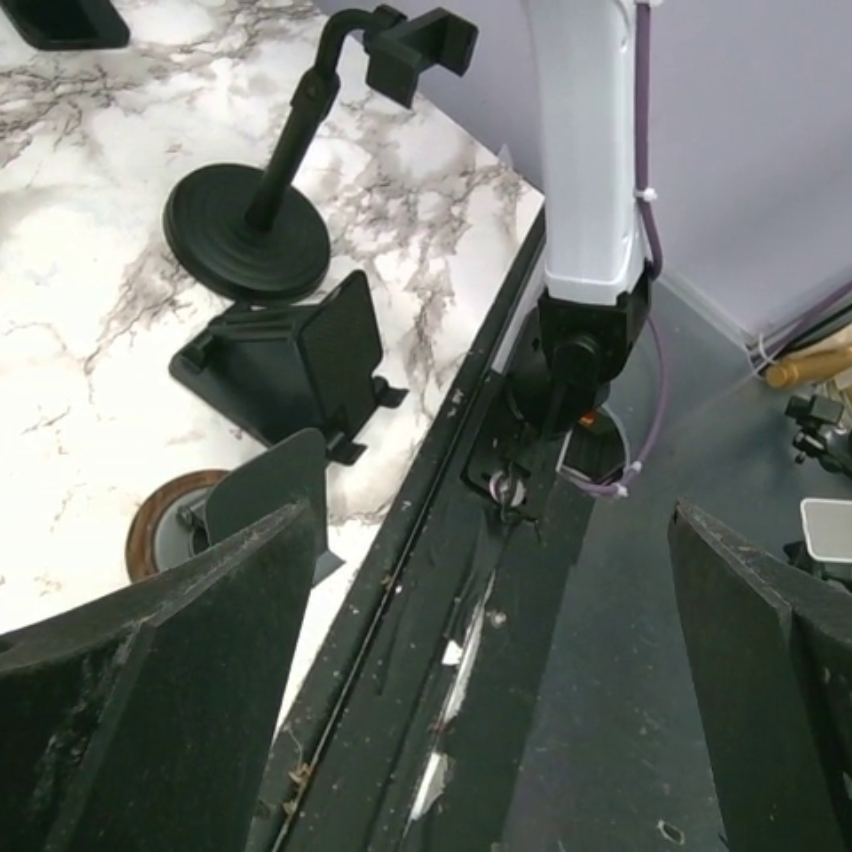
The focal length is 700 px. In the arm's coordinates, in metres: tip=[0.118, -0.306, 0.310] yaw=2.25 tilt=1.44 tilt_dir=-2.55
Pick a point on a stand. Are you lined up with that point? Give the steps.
Stand: at (286, 371)
Spot straight below the gripper: (200, 712)
Gap right in the image ≈ -0.006 m, ignoring height (the point only appears right of the landing spot because of the viewpoint)
Gap up in the image ≈ 0.169 m
Image right, in the arm's axes = (cos(yaw), sin(yaw)) = (cos(2.25), sin(2.25)) = (-0.628, 0.778)
Image up, in the arm's axes = (-sin(yaw), cos(yaw)) = (-0.778, -0.628)
Move = gap right * image right + gap up * image up = -0.006 * (-0.628, 0.778) + 0.169 * (-0.778, -0.628) = (-0.128, -0.111) m
Goal = tip + move = (0.118, -0.306) + (-0.128, -0.111) = (-0.010, -0.417) m
Distance to move = sqrt((-0.128)^2 + (-0.111)^2) = 0.169 m
Lined up (within 0.02 m)? 0.169 >= 0.02, so no
